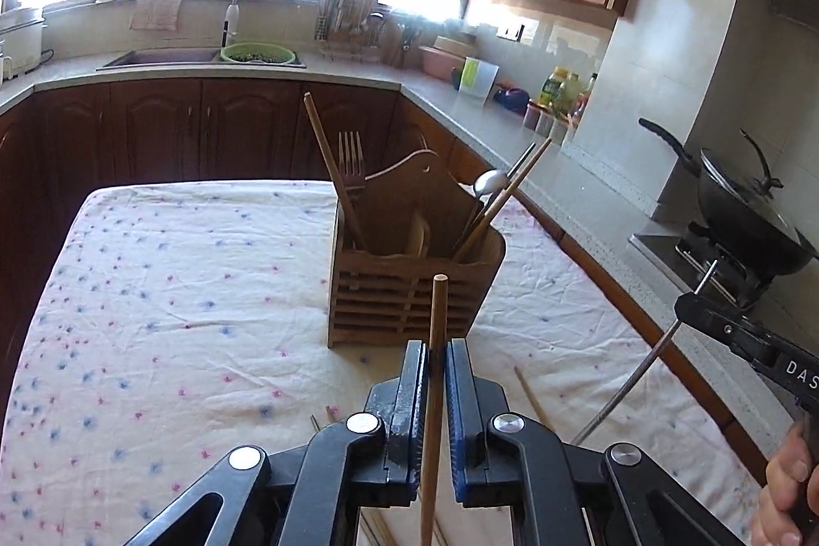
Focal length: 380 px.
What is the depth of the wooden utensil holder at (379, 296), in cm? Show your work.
Physical size ≈ 14.5 cm
Edges: (330, 277), (485, 297)
Size in the image = √((485 − 330)² + (297 − 277)²) = 156 px
Depth = focal length × physical size / size in the image = 380 × 14.5 / 156 = 35.3 cm
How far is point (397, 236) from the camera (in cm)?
36.8
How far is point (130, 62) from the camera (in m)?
1.055
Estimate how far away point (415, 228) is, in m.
0.339
